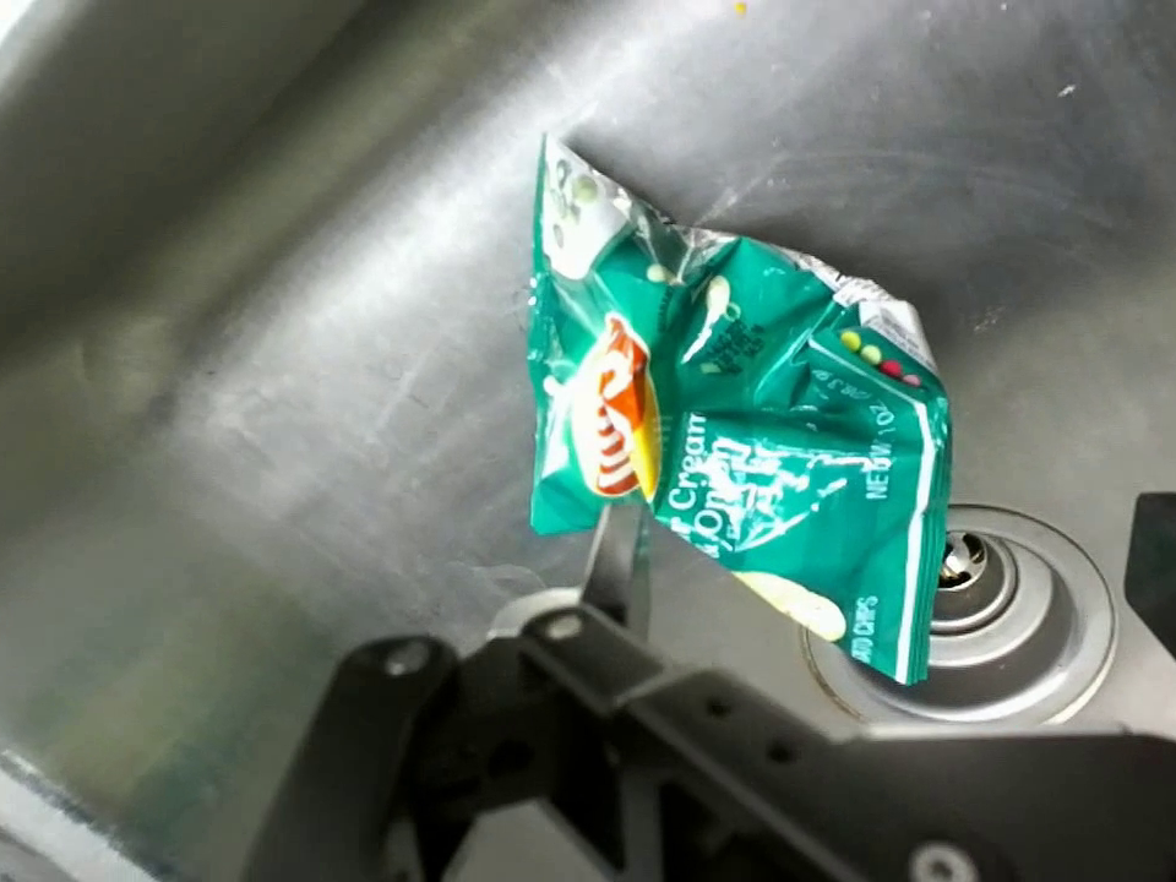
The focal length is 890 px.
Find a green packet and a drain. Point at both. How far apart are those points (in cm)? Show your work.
Green packet: at (736, 384), depth ~ 24.1 cm
Drain: at (1024, 602), depth ~ 33.8 cm
Difference in the image plane ~ 13.5 cm
Depth difference = 33.8 - 24.1 = 9.7 cm
Distance = sqrt(difference in the image plane**2 + depth difference**2) = sqrt(13.5**2 + 9.7**2) = 16.6 cm
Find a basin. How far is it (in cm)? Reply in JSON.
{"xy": [1111, 173], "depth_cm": 25.3}
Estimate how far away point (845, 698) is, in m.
0.364
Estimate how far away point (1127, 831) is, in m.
0.080
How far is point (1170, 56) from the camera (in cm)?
23.7
